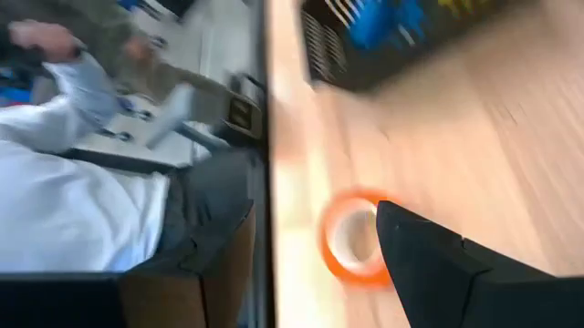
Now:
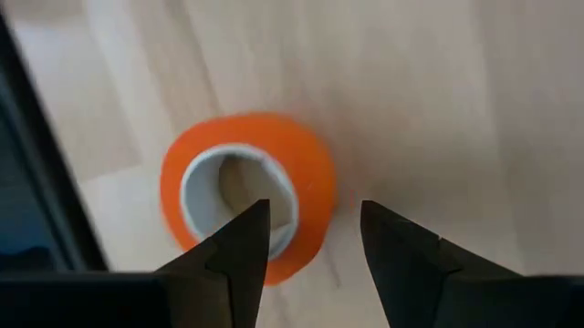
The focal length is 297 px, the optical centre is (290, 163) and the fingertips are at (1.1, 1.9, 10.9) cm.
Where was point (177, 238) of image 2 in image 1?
[324, 261]
